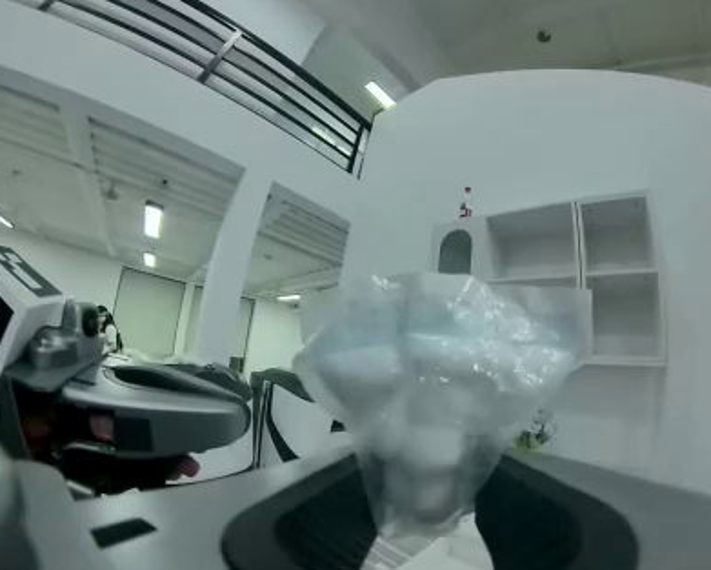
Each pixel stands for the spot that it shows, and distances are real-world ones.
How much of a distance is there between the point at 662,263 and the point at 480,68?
3899 millimetres

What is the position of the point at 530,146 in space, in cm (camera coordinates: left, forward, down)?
(-94.0, 127.1, -82.4)

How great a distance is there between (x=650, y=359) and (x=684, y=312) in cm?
33.1

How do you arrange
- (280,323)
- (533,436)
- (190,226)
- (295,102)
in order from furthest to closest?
(280,323) → (190,226) → (295,102) → (533,436)

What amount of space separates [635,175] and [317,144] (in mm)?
2597

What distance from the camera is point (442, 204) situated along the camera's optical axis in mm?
1665

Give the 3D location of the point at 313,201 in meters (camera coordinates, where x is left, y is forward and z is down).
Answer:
(0.357, 2.297, -0.687)

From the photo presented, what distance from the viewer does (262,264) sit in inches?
195.97

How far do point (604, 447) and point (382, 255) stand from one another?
1750 mm

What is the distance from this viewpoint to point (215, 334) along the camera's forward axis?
1.76 m

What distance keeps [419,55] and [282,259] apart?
358.4 centimetres

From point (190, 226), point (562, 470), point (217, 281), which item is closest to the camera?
point (562, 470)

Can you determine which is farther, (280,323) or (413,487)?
(280,323)

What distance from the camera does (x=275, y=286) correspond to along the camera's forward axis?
20.635 feet

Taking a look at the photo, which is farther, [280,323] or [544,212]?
[280,323]

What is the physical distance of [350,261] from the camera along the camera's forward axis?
2325mm

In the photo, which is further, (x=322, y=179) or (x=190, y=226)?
(x=190, y=226)

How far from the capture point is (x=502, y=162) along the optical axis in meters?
1.39

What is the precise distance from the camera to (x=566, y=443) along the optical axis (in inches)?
31.16

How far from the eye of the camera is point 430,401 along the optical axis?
75 mm

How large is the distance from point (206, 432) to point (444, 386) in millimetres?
129

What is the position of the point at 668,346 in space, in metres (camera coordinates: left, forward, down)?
(-0.946, 0.479, 0.176)

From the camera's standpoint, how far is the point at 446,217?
1.61 m
